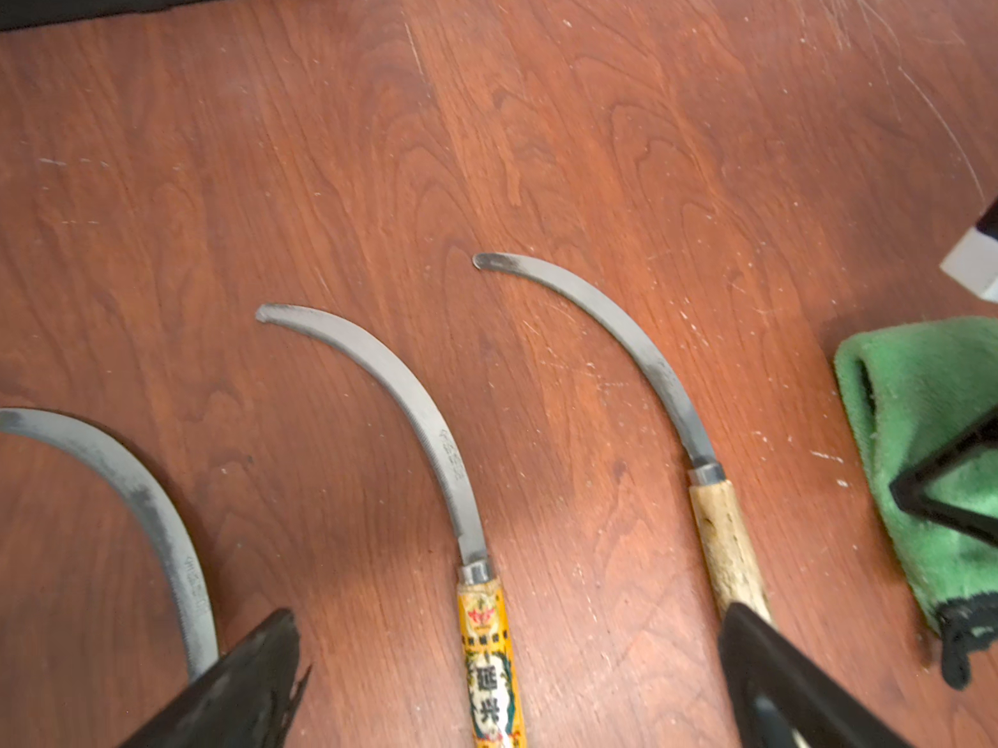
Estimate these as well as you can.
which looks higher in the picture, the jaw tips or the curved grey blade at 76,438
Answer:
The curved grey blade at 76,438
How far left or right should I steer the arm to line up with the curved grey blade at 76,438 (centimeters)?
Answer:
20.2 left
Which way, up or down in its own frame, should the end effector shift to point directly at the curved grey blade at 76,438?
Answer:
down
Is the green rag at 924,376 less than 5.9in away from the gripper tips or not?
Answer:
No
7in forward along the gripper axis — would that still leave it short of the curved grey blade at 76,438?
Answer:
No
